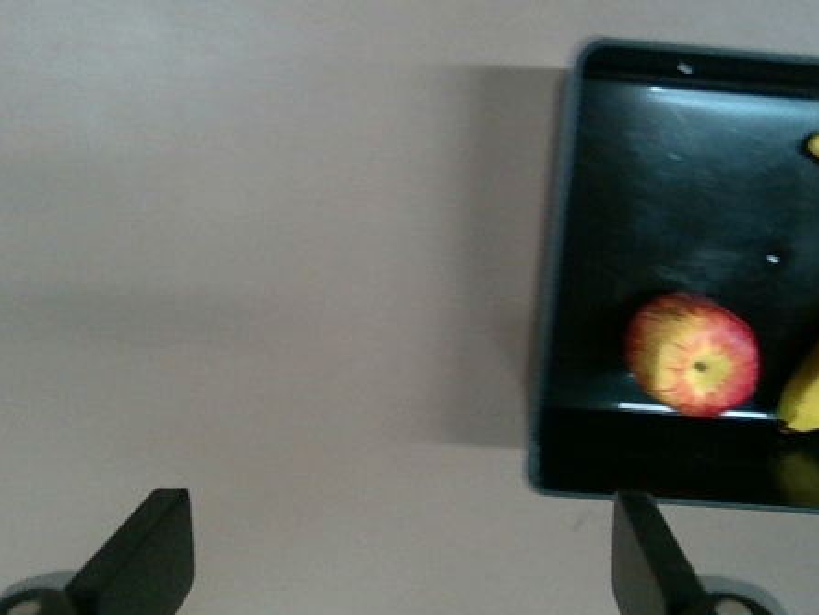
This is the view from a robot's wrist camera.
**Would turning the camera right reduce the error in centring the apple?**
Yes.

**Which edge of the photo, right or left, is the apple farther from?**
Left.

